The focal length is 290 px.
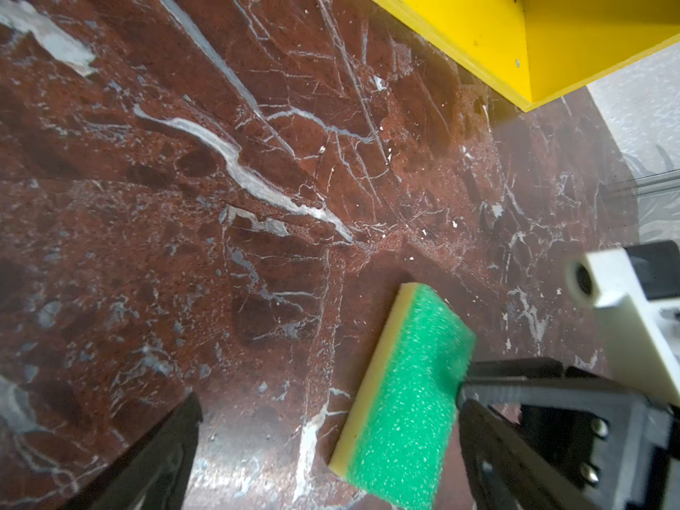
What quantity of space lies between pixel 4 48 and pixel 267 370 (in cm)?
15.9

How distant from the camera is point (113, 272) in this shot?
11.1 cm

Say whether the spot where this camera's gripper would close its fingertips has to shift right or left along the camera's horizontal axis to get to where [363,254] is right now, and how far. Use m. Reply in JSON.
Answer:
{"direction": "right", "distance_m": 0.020}

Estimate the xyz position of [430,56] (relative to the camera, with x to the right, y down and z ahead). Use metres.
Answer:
(0.080, -0.165, 0.257)

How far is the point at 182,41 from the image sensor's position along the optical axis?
0.14m

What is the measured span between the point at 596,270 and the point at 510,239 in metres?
0.13

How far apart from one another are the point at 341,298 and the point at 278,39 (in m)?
0.15

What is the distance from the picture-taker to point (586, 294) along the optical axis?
0.19 meters

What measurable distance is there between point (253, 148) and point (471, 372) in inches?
8.06

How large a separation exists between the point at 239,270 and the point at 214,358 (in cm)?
4.0

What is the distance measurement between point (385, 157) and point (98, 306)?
0.18m

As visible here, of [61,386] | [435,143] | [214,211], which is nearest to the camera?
[61,386]

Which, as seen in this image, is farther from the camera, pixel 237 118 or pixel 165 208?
pixel 237 118

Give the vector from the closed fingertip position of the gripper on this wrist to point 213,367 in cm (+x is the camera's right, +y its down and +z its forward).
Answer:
(-5.4, -0.2, 3.5)

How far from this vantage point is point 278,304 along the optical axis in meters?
0.15

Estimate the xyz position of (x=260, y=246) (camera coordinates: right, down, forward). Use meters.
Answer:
(-0.042, -0.004, 0.149)

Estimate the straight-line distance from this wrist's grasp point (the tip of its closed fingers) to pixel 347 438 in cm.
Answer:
8.0

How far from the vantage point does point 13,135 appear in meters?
0.10

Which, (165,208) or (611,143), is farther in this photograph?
(611,143)

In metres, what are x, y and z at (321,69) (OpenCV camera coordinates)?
(-0.013, -0.111, 0.183)

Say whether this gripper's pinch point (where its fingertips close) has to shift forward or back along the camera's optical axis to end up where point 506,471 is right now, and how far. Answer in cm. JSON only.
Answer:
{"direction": "back", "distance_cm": 2.2}

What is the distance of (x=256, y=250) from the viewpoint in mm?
147

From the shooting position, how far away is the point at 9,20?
0.328 feet

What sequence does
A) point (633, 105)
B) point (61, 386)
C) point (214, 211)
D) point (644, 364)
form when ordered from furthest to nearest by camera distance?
point (633, 105), point (644, 364), point (214, 211), point (61, 386)

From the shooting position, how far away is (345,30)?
199 millimetres

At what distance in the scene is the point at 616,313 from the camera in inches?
6.85
